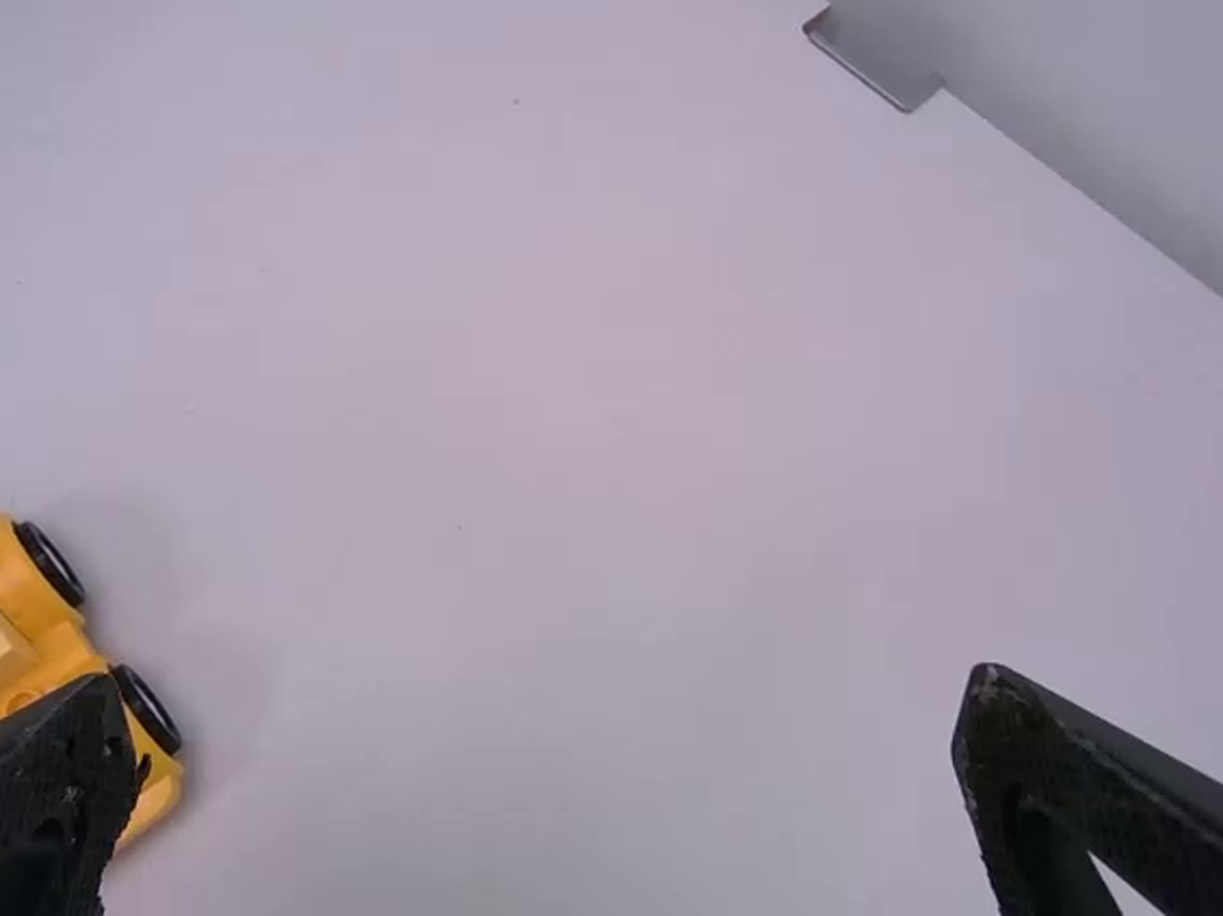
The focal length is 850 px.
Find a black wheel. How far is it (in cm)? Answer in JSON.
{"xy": [44, 553], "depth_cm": 21.4}
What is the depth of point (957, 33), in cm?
39.3
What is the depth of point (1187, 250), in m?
0.38
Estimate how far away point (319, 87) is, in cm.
32.7
